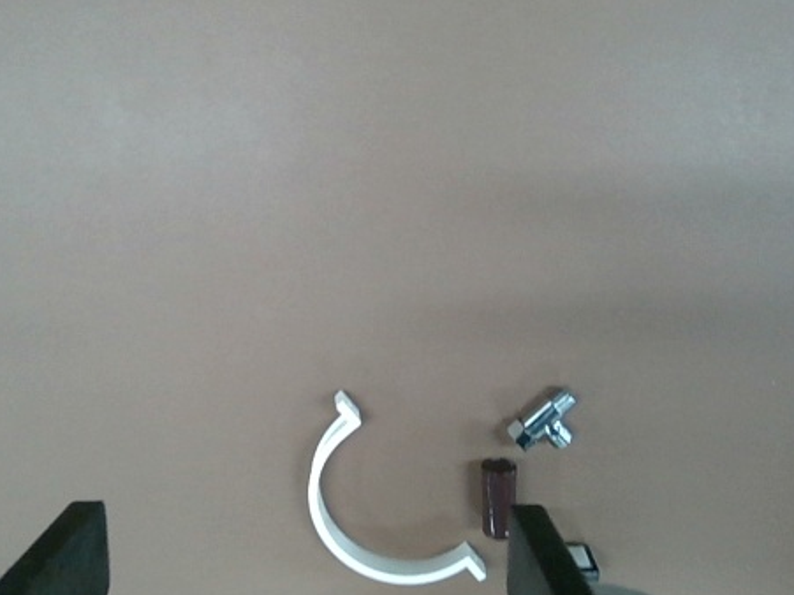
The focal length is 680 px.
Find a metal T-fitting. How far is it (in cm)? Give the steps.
Position in the image: (539, 423)
Opposite edges: (523, 449), (574, 398)
Apparent size = sqrt((574 - 523)**2 + (449 - 398)**2) = 72 px
Actual size ~ 5.9 cm
Distance from the camera = focal length * actual size / apparent size = 680 * 5.9 / 72 = 55.7 cm
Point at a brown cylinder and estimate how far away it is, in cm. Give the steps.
Position in the image: (499, 472)
Opposite edges: (499, 458), (499, 539)
Apparent size = 539 - 458 = 81 px
Actual size ~ 6.7 cm
Distance from the camera = focal length * actual size / apparent size = 680 * 6.7 / 81 = 56.2 cm
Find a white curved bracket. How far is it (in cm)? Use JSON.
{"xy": [405, 572], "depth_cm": 58.5}
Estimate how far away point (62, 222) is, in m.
0.553
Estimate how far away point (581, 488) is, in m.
0.580
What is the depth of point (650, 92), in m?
0.520
